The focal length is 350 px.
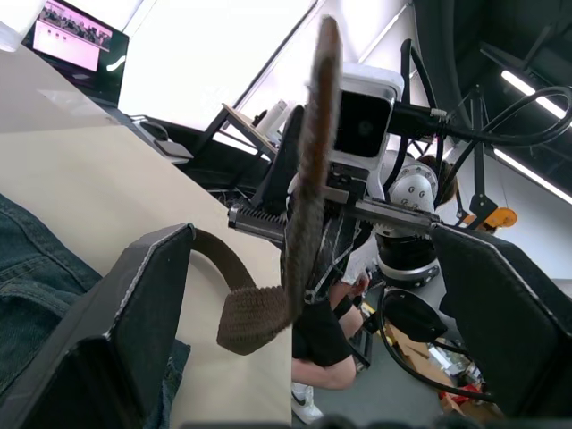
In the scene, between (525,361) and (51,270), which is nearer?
(525,361)

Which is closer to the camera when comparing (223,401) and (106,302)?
(106,302)

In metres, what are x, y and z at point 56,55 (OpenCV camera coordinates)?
(-0.577, -0.397, 0.883)

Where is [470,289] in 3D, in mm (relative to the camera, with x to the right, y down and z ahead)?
(44, 18, 83)

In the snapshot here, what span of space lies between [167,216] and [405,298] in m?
0.309

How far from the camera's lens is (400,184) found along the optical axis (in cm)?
30.4

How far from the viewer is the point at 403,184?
30.4cm

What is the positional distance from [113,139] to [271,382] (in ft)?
1.397

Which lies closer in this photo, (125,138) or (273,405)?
(273,405)

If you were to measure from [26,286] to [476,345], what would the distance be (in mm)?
246

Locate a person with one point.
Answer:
(331, 340)

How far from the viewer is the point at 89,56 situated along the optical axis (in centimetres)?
97.4

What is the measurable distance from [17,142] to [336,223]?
0.357 meters

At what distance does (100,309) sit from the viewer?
5.9 cm

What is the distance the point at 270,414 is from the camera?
1.006 ft

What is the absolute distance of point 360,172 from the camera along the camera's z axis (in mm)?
205

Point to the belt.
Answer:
(308, 180)

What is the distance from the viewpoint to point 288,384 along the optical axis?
1.194ft

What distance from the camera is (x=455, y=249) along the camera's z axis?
91mm
